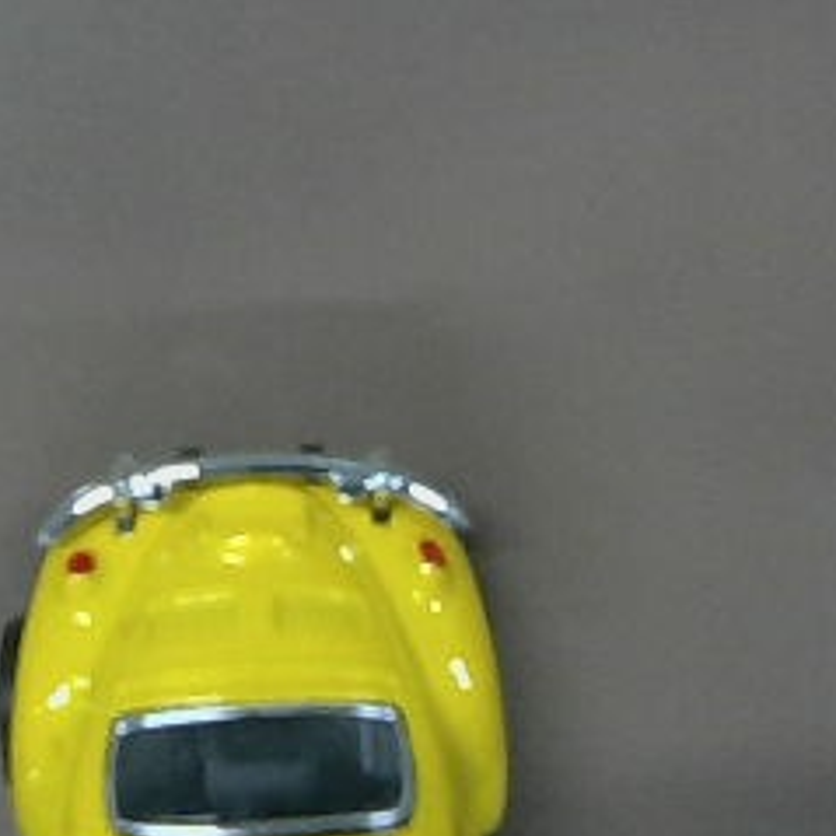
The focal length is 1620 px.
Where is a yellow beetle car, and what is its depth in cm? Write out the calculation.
Position in the image: (250, 690)
Edges: (12, 797), (505, 797)
Apparent size = 505 - 12 = 493 px
True size ≈ 4.6 cm
Depth = focal length · true size / apparent size = 1620 · 4.6 / 493 = 15.1 cm
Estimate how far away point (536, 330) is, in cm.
16.8
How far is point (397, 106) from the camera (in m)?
0.17
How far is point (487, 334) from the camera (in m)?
0.17
